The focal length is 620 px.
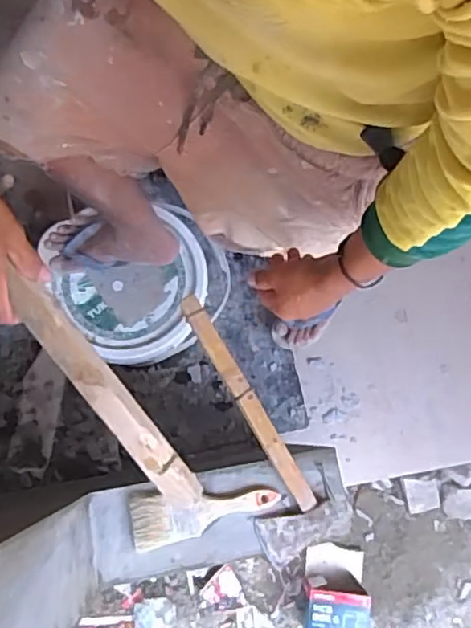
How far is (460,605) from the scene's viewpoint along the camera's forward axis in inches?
57.24

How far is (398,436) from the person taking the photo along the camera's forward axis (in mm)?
1444

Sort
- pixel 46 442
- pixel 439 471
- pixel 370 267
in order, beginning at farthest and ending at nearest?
pixel 439 471 > pixel 46 442 > pixel 370 267

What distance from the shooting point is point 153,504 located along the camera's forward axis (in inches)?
33.41

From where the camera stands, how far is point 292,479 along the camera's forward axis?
86.4 cm

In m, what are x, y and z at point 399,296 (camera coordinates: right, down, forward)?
(0.387, -0.044, 1.474)

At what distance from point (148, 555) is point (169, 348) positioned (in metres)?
0.386

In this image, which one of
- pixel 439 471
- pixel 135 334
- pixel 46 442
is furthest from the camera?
pixel 439 471

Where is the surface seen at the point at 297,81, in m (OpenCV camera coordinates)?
(0.045, -0.171, 0.441)

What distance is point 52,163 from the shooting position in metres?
0.764

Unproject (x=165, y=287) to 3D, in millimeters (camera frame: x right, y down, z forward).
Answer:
(-130, -51, 1139)

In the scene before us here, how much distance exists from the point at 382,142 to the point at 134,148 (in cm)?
31.1

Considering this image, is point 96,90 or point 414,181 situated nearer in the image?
point 414,181

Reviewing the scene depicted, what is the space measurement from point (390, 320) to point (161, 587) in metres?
0.801

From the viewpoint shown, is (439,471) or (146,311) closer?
(146,311)

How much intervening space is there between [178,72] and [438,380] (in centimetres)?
110.0

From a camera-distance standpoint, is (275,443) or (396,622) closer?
(275,443)

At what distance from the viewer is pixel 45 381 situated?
133.2 cm

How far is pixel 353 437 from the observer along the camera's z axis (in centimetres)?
143.0

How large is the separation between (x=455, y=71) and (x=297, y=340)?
3.670 ft

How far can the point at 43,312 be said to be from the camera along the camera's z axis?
21.76 inches

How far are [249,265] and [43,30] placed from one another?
914 millimetres

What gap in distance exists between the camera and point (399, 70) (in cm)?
40.0
